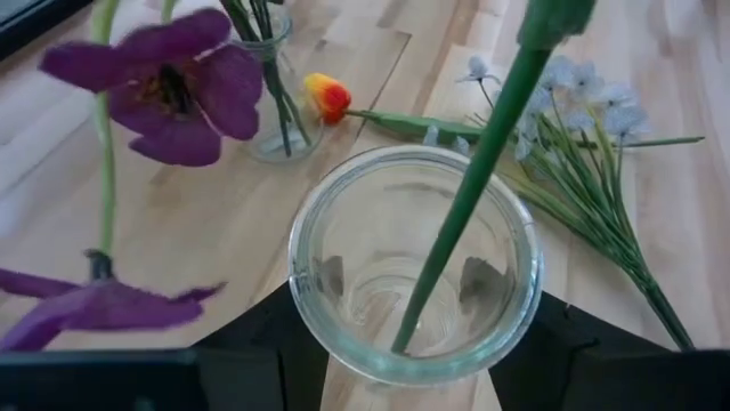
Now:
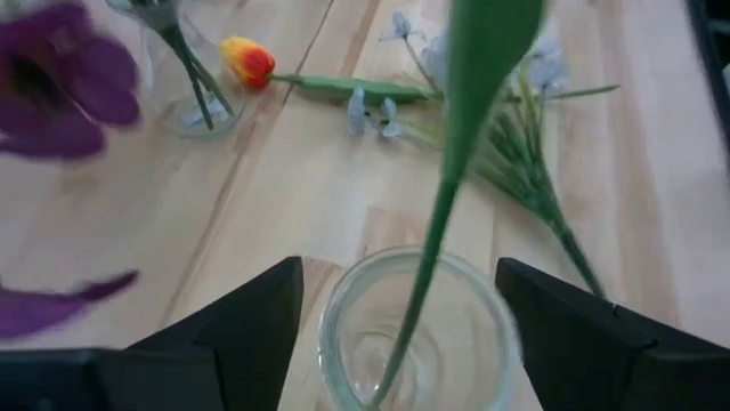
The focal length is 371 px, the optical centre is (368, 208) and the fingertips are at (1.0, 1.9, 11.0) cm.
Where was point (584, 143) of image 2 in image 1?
[665, 192]
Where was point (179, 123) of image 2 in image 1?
[258, 150]
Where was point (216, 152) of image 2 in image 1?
[290, 177]
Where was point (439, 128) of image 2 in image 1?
[513, 169]
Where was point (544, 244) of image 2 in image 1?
[625, 297]
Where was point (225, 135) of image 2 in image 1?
[299, 162]
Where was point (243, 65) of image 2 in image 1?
[323, 100]
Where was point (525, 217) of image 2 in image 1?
[603, 266]
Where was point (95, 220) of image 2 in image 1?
[177, 233]
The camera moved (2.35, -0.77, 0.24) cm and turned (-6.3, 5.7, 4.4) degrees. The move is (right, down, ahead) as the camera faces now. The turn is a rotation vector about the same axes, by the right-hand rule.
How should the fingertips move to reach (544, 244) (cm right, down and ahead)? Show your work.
Match in image 1: (625, 297)
Lens distortion: small
Without the rotation = (625, 297) rotated by (6.3, -5.7, -4.4) degrees = (574, 234)
Disparity in x = 574 - 544 = 30 px
Pixels from centre = 574 - 368 = 206 px
Depth = (focal length × move right - pixels from centre × move ahead) / disparity = (371 × 2.35 - 206 × 0.24) / 30 = (871.85 - 49.44) / 30 = 822.41 / 30 = 27.4 cm
Right of the camera ≈ 13.2 cm
Down from the camera ≈ 2.6 cm
Offset = (right, down, depth) - fingertips = (13.2, 2.6, 27.4) - (1.0, 1.9, 11.0) = (12.2, 0.7, 16.4) cm
Would closing now pinch that exact spot? no
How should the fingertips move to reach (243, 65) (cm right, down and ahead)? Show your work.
Match in image 1: (323, 100)
Lens distortion: small
Without the rotation = (323, 100) rotated by (6.3, -5.7, -4.4) degrees = (272, 57)
Disparity in x = 272 - 243 = 29 px
Pixels from centre = 272 - 368 = -96 px
Depth = (focal length × move right - pixels from centre × move ahead) / disparity = (371 × 2.35 - (-96) × 0.24) / 29 = (871.85 - (-23.04)) / 29 = 894.89 / 29 = 30.9 cm
Right of the camera = (x - centre x) × depth / focal length = (243 - 368) × 30.9 / 371 = -10.4 cm
Down from the camera = (y - centre y) × depth / focal length = (65 - 208) × 30.9 / 371 = -11.9 cm
Offset = (right, down, depth) - fingertips = (-10.4, -11.9, 30.9) - (1.0, 1.9, 11.0) = (-11.4, -13.8, 19.9) cm
Would closing now pinch that exact spot? no
